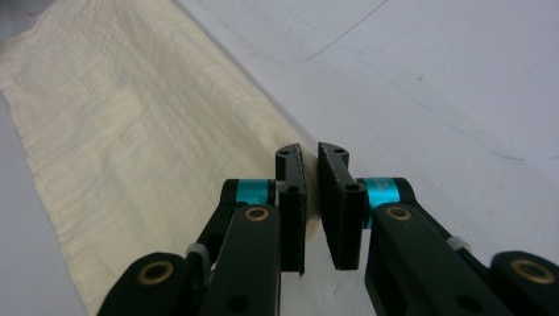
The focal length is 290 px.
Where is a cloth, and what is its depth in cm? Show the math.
Position in the image: (147, 121)
Opposite edges: (38, 192), (217, 48)
Size in the image = sqrt((217 - 38)**2 + (192 - 48)**2) = 230 px
True size ~ 14.8 cm
Depth = focal length * true size / size in the image = 290 * 14.8 / 230 = 18.7 cm
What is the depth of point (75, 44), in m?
0.233
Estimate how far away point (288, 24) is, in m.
0.191
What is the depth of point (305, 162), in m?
0.120
